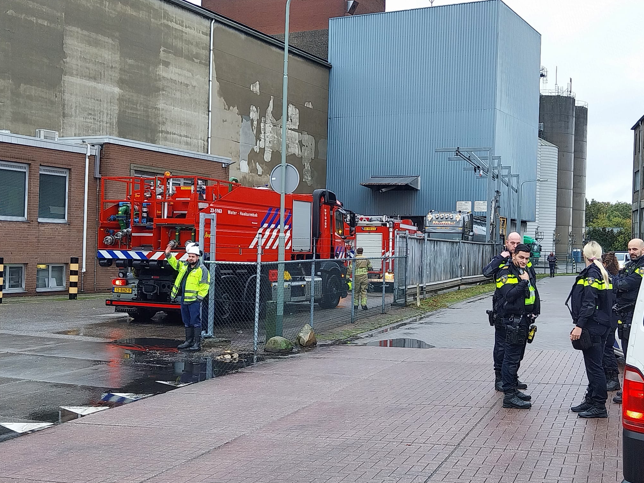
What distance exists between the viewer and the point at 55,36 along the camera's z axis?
28.7m

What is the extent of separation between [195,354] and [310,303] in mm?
3173

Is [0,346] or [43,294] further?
[43,294]

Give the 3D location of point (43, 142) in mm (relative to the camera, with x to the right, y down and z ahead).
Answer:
(-8610, -3071, 22389)

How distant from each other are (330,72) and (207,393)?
42.3 m

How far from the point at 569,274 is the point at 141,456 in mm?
54683

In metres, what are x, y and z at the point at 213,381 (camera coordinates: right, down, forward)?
(-1.45, 1.87, 9.66)

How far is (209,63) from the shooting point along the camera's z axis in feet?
122

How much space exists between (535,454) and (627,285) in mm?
3569

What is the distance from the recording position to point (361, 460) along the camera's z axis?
6084 mm

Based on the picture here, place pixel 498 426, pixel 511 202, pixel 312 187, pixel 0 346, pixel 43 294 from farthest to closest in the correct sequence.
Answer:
pixel 511 202 > pixel 312 187 > pixel 43 294 > pixel 0 346 > pixel 498 426

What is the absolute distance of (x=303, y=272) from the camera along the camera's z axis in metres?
15.5

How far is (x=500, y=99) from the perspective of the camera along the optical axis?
1825 inches

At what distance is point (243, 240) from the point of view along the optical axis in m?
16.3

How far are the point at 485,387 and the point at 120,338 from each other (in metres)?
7.26

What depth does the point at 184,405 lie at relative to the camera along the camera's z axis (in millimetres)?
8213

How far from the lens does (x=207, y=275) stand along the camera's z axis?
12.6 metres

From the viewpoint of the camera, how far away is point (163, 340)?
13.5 m

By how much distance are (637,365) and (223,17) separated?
3698 centimetres

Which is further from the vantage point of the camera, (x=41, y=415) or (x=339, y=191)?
(x=339, y=191)

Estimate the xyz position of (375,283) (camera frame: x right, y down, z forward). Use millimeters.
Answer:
(1845, 1478, 25204)

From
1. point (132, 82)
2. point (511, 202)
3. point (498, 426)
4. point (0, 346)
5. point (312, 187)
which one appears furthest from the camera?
point (511, 202)

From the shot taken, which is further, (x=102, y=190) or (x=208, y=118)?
(x=208, y=118)
